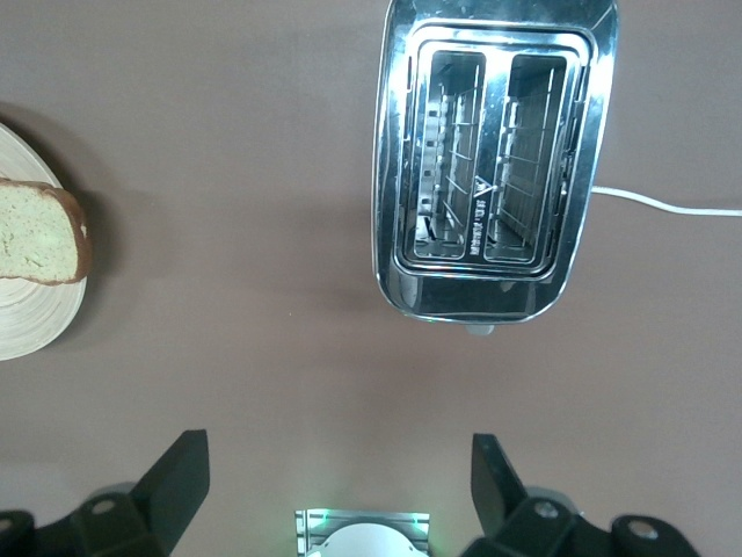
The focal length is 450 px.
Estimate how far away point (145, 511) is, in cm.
11.2
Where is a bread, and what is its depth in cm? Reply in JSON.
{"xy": [44, 243], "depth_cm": 47.9}
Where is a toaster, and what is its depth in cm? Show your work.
Position in the image: (495, 86)
Edges: (375, 151), (595, 169)
Span in the image = √((595 − 375)² + (169 − 151)²) = 221 px
Real span ≈ 15.3 cm
Depth = focal length × real span ÷ span in the image = 450 × 15.3 ÷ 221 = 31.2 cm
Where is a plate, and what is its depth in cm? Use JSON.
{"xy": [37, 312], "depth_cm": 53.6}
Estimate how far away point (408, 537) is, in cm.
66.2
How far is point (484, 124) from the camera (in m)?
0.303
